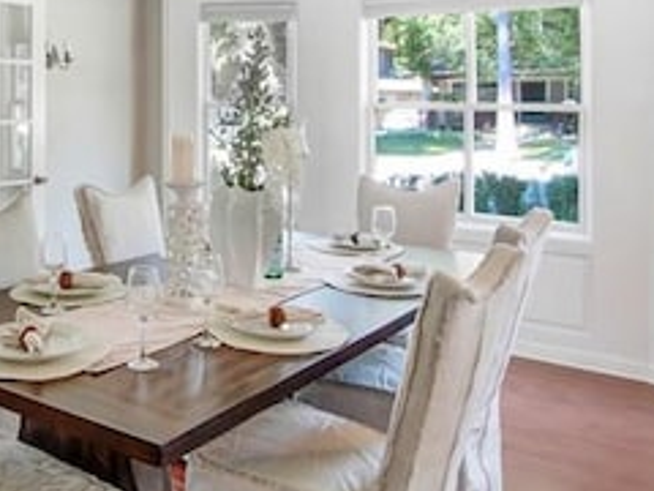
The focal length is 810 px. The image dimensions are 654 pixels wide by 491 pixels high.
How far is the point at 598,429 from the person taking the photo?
3.95 metres

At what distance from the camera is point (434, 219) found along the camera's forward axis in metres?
3.75

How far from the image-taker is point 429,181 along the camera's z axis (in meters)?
5.15

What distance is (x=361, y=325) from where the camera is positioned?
92.7 inches

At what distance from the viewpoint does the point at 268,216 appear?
266 centimetres

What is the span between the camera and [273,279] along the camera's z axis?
285cm

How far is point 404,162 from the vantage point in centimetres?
519

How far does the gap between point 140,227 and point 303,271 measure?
0.86 m

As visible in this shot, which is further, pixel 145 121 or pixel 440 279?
pixel 145 121

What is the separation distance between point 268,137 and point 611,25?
2.61 metres

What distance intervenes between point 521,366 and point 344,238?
1.70 metres

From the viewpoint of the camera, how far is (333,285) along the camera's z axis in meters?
2.82

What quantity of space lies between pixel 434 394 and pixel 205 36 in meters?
4.09

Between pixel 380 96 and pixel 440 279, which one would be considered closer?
pixel 440 279

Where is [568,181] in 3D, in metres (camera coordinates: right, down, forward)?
(1.24, -0.37, 4.86)

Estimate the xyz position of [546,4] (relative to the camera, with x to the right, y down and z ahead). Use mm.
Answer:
(1130, -1314, 4675)

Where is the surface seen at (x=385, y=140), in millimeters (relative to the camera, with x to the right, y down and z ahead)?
(324, -657, 5183)

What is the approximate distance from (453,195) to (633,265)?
4.47 ft

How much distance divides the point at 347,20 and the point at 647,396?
2.54 metres

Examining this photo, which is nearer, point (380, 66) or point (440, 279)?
point (440, 279)

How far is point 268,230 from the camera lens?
2693 mm
